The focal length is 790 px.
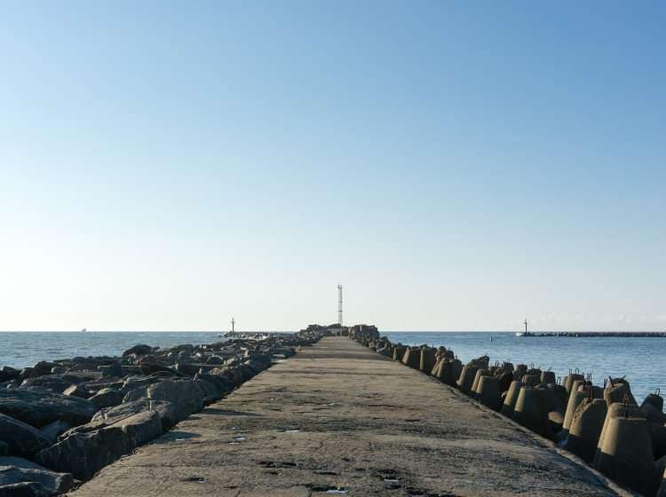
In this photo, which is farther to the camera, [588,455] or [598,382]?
[598,382]

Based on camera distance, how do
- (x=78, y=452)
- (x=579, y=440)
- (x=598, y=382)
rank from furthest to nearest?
1. (x=598, y=382)
2. (x=579, y=440)
3. (x=78, y=452)

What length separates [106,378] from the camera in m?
13.5

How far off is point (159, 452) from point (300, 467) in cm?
118

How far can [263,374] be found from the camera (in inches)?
561

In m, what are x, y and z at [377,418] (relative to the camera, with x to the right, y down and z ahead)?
(0.45, 1.71, 8.00)

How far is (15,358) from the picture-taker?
44062 mm

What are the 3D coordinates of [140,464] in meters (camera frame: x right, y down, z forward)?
(-1.30, 1.47, 5.38)

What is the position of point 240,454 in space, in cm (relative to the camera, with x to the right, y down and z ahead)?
(-67, 150, 577)

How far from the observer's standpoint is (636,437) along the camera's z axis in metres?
6.63

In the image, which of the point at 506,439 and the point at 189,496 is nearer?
the point at 189,496

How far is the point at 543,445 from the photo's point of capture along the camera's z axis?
22.8 feet

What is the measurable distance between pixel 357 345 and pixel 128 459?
30.5 metres

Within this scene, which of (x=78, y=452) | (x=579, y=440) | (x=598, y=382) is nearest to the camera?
(x=78, y=452)

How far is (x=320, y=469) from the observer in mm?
5305

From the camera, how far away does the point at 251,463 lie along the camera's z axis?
5441 millimetres

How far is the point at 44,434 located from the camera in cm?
689

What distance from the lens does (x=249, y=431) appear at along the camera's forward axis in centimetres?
694

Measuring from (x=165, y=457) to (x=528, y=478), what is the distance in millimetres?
2521

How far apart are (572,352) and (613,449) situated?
62210 mm

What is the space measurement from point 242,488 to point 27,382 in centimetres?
909

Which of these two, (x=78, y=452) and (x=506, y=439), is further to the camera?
(x=506, y=439)

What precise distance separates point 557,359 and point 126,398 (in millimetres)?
47841
